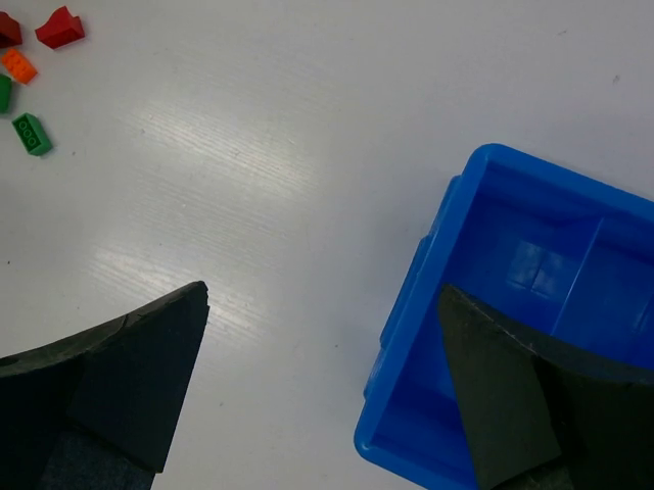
Q: Before grasping the large green brick at (31, 132), should you move the gripper right? (yes/no)
A: No
Q: Estimate how far the red lego at (62, 30) sits to the left or right of the gripper tips. (Unit: cm)
A: Left by 22.1 cm
Q: how far ahead along the gripper direction is the red lego at (62, 30)
(Unit: cm)
A: 26.0 cm
